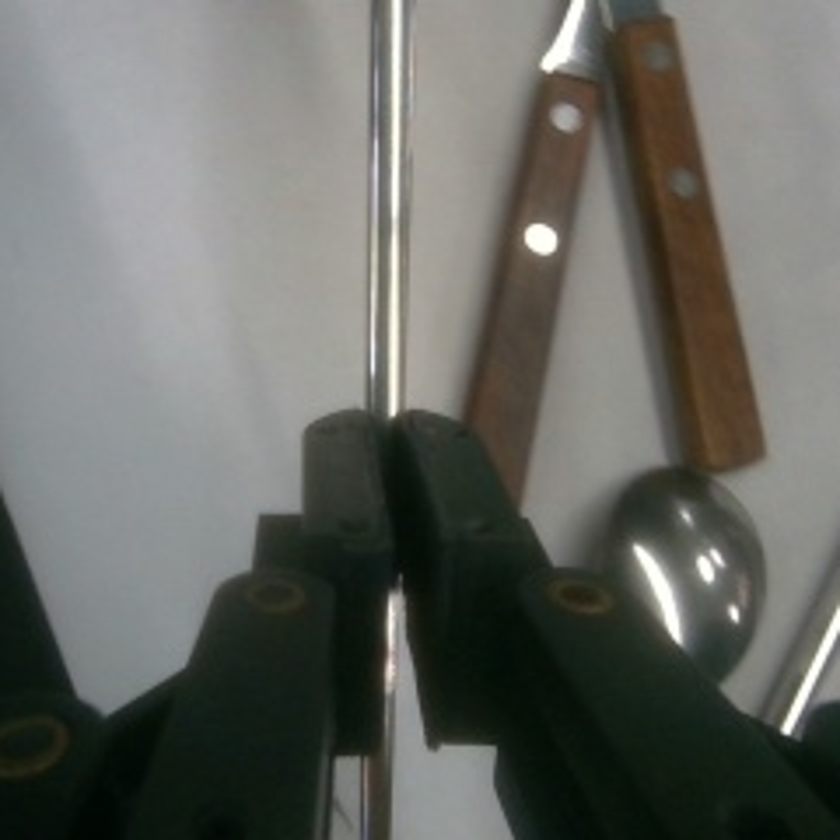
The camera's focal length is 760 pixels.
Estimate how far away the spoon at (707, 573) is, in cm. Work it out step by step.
Actual span ≈ 3.9 cm
Endpoints: (621, 491), (757, 622)
Span in pixels = √((757 - 621)² + (622 - 491)²) = 189 px
Depth = focal length · actual span / span in pixels = 760 · 3.9 / 189 = 15.7 cm
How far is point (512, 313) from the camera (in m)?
0.160
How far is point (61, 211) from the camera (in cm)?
17.1
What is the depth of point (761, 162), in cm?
17.0
